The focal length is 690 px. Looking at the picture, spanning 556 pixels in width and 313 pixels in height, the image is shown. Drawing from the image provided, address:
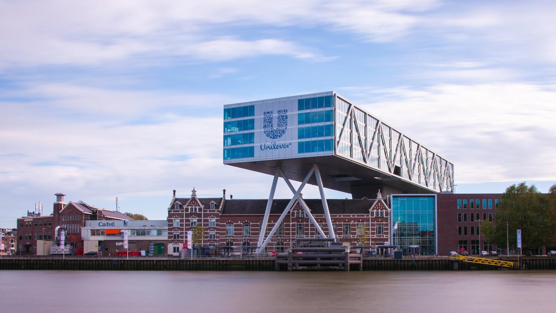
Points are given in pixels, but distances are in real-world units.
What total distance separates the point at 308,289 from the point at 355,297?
749 centimetres

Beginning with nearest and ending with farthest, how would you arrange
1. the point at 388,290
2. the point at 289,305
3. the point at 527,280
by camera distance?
1. the point at 289,305
2. the point at 388,290
3. the point at 527,280

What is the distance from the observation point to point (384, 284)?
65.7m

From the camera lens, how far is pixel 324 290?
5944cm

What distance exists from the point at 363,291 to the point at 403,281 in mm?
14151

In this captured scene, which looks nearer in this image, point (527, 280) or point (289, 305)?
point (289, 305)

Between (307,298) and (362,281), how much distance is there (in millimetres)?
18127

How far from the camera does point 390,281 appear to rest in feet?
232

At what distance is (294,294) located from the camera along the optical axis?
5653cm

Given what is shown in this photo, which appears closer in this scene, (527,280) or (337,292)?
(337,292)

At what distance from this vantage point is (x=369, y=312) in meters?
45.5

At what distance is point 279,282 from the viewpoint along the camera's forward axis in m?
68.4

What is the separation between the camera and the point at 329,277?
76875mm

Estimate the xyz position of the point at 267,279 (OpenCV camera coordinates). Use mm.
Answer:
(-1129, 13067, 73188)

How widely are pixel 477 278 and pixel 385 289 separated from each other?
61.9ft

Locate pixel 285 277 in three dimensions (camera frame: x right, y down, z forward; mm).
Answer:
(855, 13566, 77625)

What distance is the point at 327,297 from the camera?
53.9 m

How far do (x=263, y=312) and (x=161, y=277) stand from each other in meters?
36.4

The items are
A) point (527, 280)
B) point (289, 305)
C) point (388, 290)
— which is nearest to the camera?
point (289, 305)

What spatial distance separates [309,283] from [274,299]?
1492cm

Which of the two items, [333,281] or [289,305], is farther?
[333,281]

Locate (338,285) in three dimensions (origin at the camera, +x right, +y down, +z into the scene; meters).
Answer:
(5.64, 12.08, 64.69)

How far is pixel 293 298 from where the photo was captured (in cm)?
5325
